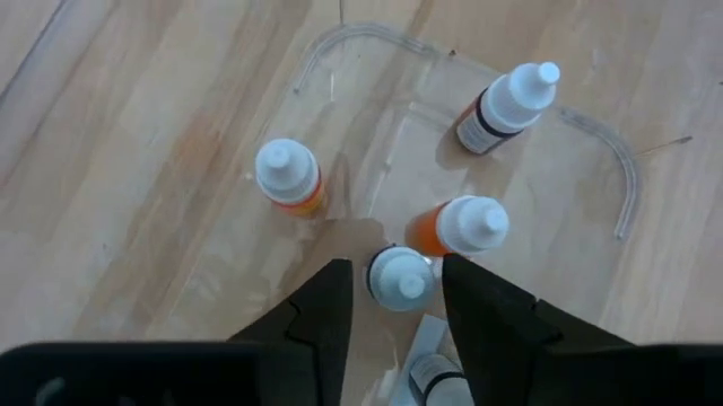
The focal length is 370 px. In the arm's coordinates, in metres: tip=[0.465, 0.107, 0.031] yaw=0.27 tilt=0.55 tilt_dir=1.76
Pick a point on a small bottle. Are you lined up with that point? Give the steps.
Small bottle: at (503, 112)
Going straight down, the gripper lands at: (398, 267)
Error right in the picture ≈ 0.031 m
Error up in the picture ≈ 0.045 m
Picture right, in the arm's axes = (cos(yaw), sin(yaw)) = (cos(0.27), sin(0.27)) = (0.964, 0.267)
Picture up, in the arm's axes = (-sin(yaw), cos(yaw)) = (-0.267, 0.964)
Move = error right × picture right + error up × picture up = 0.031 × (0.964, 0.267) + 0.045 × (-0.267, 0.964) = (0.018, 0.052) m
Target = tip + move = (0.465, 0.107) + (0.018, 0.052) = (0.483, 0.159) m
Length of the move = √(0.018² + 0.052²) = 0.055 m
Lined up (within 0.02 m)? 0.055 ≥ 0.02, so no
